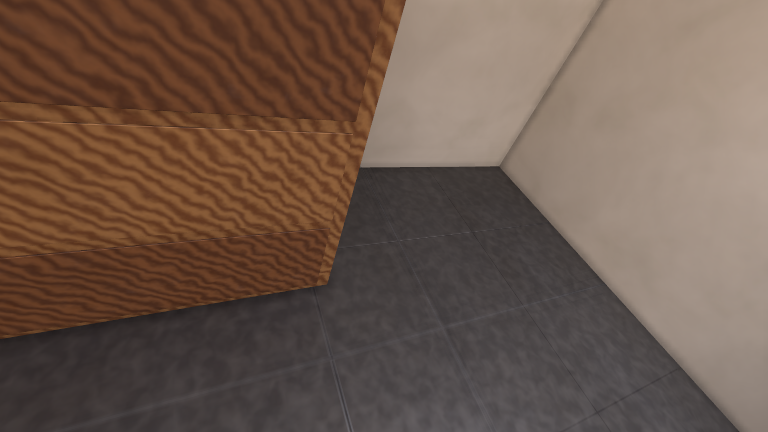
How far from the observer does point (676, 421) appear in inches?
45.29

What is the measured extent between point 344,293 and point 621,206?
1290mm

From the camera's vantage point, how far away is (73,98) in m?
0.50

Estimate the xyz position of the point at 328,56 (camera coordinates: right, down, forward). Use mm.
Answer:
(-99, -284, 590)

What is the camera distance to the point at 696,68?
122.5 cm

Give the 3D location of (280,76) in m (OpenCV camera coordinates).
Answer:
(-0.183, -0.247, 0.585)

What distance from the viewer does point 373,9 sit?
0.56 m

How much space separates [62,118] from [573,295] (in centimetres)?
171.0

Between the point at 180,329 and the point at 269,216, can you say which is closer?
the point at 269,216

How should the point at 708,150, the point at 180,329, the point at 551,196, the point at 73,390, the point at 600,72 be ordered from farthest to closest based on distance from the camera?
the point at 551,196 > the point at 600,72 > the point at 708,150 > the point at 180,329 > the point at 73,390

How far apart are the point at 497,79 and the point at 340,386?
148.7 cm

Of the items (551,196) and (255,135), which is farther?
(551,196)

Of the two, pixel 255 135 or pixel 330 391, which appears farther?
pixel 330 391

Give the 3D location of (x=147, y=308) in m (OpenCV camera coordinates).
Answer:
(-0.645, 0.252, 0.903)

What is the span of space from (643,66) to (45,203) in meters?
1.95

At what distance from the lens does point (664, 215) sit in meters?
1.35

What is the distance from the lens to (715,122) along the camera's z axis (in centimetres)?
119.0

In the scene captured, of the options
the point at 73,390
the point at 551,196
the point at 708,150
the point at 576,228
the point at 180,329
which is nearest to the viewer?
the point at 73,390

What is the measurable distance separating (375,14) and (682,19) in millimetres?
1390

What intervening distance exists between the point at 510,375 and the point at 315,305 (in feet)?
2.26

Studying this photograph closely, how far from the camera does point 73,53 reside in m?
0.46

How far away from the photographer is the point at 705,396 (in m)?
1.26

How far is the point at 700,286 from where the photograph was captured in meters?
1.26
